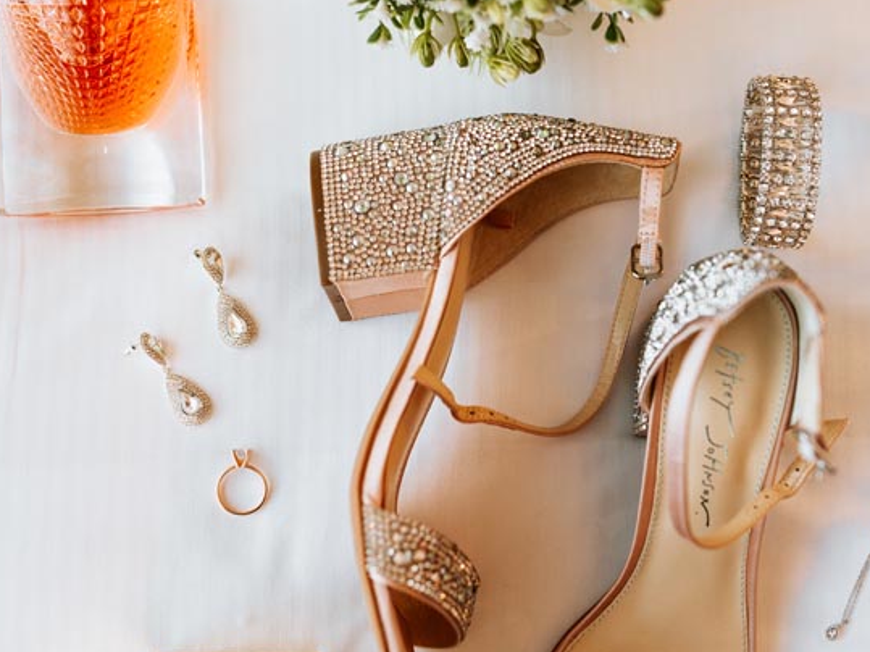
(1) I'd like the distance from the camera to the orange perfume bottle @ <94, 83>.
[1] 216 millimetres
[2] 1443 millimetres
[3] 766 millimetres
[4] 406 millimetres
Solution: 3
(2) Please report the distance between the lens and the rhinestone high heel sandal @ <428, 268>.
[1] 750 millimetres
[2] 2043 millimetres
[3] 1237 millimetres
Solution: 1
(3) Judging by the image, how wide do you think the crystal embellished bracelet is?
[1] 17 millimetres
[2] 29 millimetres
[3] 51 millimetres
Solution: 2
(4) longest dimension the teardrop crystal earring @ <228, 304>
[1] 76 millimetres
[2] 11 millimetres
[3] 20 millimetres
[4] 39 millimetres
Solution: 4
(5) How long is the crystal embellished bracelet from one end to the other?
[1] 263 millimetres
[2] 64 millimetres
[3] 130 millimetres
Solution: 2
